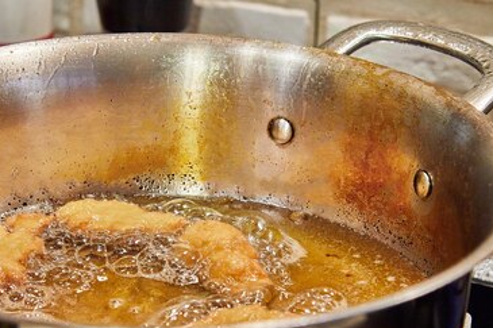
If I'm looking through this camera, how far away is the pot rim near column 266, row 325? 50.7 cm.
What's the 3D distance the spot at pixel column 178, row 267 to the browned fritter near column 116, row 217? 4.3 cm.
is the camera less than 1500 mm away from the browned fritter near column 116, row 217 Yes.
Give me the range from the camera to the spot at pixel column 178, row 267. 71.2 cm.
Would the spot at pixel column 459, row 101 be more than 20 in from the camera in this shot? Yes.
